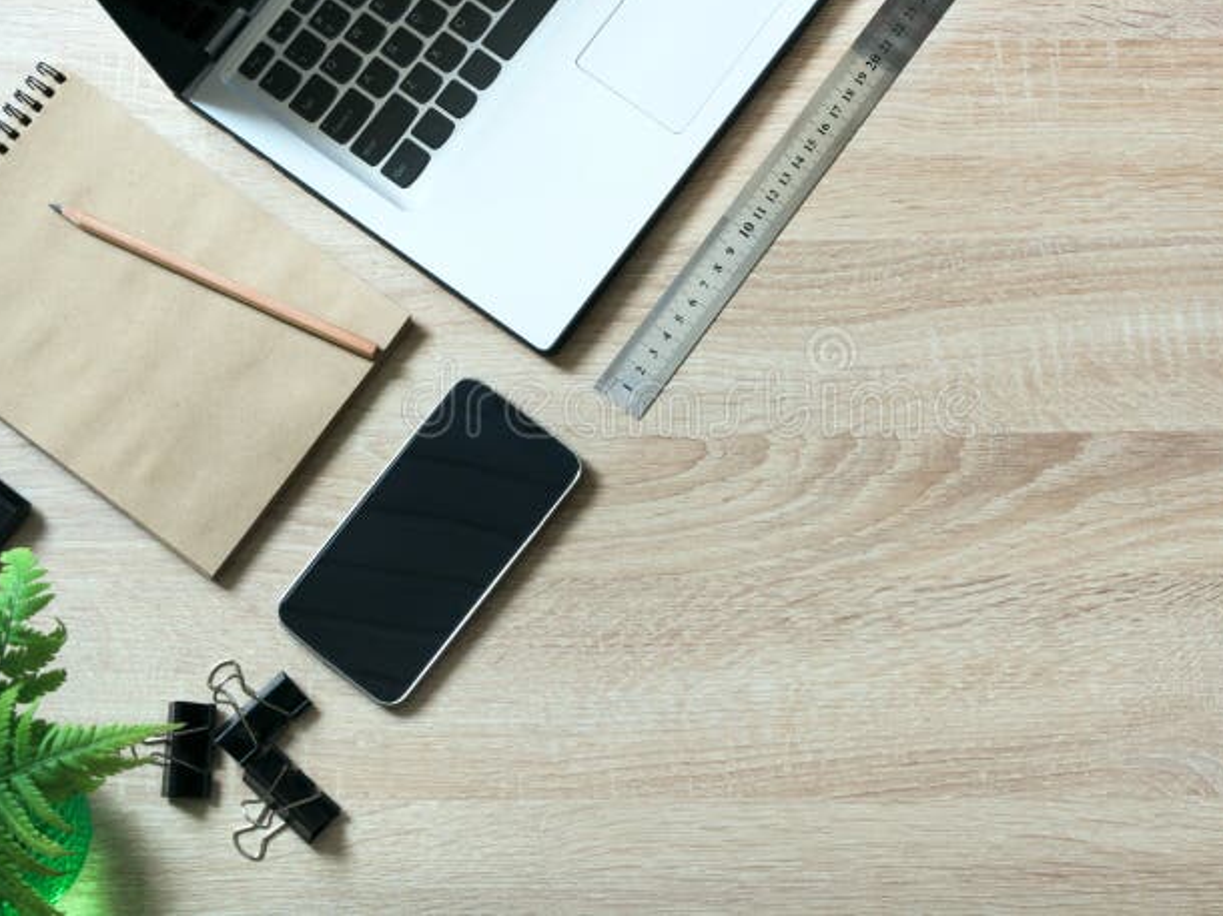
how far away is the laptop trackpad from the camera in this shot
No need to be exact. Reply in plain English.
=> As far as I can tell, the laptop trackpad is 1.03 metres from the camera.
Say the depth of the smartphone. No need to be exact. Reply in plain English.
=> The scene depth at the smartphone is 1.01 metres.
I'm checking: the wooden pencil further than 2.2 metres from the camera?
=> no
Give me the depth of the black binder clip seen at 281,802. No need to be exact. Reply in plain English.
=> The black binder clip seen at 281,802 lies at roughly 0.99 metres from the camera.
